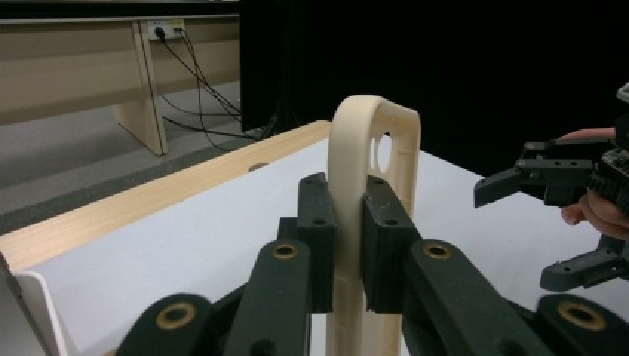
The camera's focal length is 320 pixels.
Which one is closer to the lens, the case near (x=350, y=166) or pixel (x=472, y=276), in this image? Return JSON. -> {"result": "pixel (x=472, y=276)"}
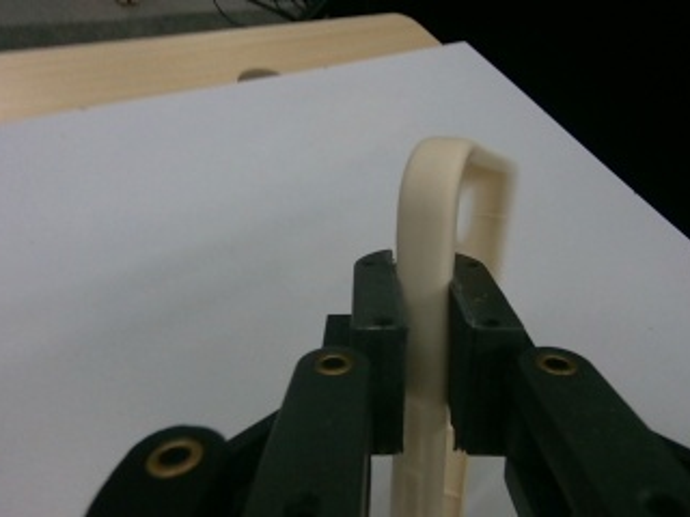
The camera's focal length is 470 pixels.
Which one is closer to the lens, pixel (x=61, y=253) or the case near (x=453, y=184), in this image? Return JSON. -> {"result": "case near (x=453, y=184)"}
